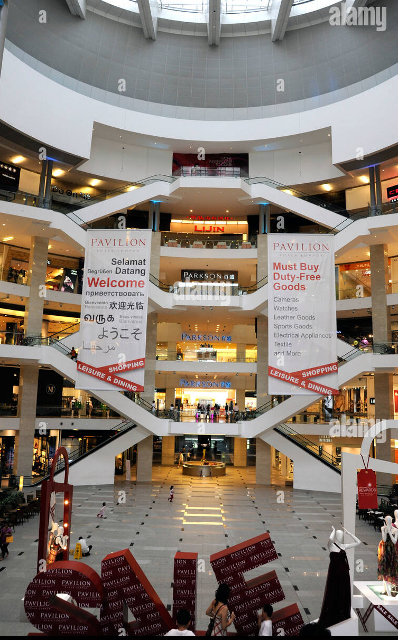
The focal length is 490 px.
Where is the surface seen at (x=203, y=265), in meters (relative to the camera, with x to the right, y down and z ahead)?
(0.24, -3.12, 28.32)

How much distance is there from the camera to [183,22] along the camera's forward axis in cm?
2660

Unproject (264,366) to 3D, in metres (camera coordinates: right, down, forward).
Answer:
(3.33, 2.37, 25.08)

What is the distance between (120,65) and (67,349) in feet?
52.0

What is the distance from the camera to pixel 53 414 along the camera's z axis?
23.8 meters

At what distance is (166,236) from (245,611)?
2266 cm

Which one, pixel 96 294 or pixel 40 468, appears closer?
pixel 96 294

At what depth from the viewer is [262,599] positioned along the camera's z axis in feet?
25.3

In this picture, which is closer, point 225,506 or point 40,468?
point 225,506

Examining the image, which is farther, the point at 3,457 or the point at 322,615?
the point at 3,457

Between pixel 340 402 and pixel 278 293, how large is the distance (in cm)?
1838

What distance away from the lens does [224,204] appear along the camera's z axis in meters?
27.9

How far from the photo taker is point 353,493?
10.1 metres

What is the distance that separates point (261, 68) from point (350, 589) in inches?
1037

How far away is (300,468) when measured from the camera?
23.1 metres

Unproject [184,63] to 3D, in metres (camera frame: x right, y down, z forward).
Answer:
(-0.79, -14.21, 27.21)

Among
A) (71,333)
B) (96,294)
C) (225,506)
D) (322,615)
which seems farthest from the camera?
(71,333)

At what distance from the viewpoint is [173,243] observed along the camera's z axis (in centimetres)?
2656

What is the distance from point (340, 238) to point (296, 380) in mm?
12411

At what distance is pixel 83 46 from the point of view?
2537 cm

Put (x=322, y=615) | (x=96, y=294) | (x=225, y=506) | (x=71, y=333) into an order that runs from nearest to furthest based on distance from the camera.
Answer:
(x=322, y=615)
(x=96, y=294)
(x=225, y=506)
(x=71, y=333)

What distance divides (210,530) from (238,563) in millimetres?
7932

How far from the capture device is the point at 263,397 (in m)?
25.2
